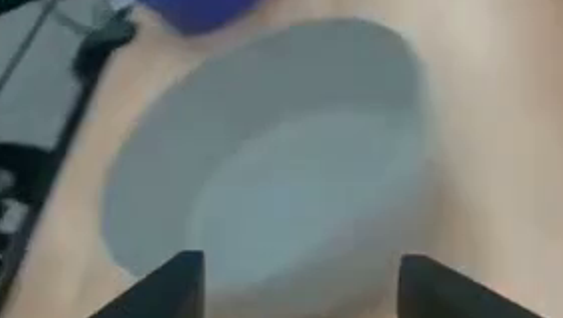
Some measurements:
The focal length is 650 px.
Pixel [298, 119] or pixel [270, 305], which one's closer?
pixel [270, 305]
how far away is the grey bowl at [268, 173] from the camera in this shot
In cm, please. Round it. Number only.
36
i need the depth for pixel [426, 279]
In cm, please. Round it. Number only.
10
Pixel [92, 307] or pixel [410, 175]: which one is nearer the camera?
pixel [410, 175]
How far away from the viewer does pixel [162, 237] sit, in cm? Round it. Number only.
32
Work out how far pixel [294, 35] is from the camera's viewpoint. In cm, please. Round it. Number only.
33
